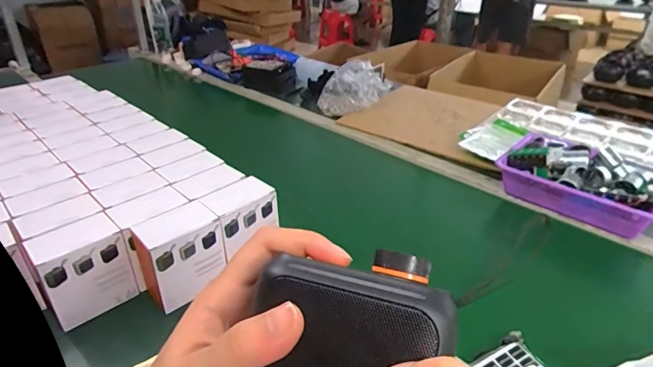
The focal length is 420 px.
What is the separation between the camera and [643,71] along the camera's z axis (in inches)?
82.38

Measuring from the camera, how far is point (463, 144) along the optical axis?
3.138 ft

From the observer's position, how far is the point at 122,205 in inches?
23.18

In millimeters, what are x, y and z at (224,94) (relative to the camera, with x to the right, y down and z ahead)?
(-378, -330, 1554)

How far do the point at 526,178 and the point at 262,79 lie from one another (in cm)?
93.6

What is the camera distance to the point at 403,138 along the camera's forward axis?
3.466 feet

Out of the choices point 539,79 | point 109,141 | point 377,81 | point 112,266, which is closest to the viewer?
point 112,266

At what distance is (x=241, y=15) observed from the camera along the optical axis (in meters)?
2.196

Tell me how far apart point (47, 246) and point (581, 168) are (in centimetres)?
84.3

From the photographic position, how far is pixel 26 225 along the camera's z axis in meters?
0.542

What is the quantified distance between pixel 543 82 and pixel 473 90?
1.137ft

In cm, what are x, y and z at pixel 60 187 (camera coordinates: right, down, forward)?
(-40.2, 0.6, 63.2)

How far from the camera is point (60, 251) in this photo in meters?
0.499

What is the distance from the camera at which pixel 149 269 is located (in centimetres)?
58.1

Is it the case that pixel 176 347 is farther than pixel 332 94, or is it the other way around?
pixel 332 94

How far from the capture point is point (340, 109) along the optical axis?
120.6cm

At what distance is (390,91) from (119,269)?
3.103 feet

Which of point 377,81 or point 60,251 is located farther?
point 377,81

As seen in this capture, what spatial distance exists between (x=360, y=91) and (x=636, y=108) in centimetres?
163.0

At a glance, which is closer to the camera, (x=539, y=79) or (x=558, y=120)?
(x=558, y=120)

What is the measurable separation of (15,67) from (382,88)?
1.307m

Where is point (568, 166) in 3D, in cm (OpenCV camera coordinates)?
(44.2, -3.0, 76.5)

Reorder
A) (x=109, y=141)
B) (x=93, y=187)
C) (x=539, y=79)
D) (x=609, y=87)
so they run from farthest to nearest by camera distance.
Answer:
(x=609, y=87) → (x=539, y=79) → (x=109, y=141) → (x=93, y=187)
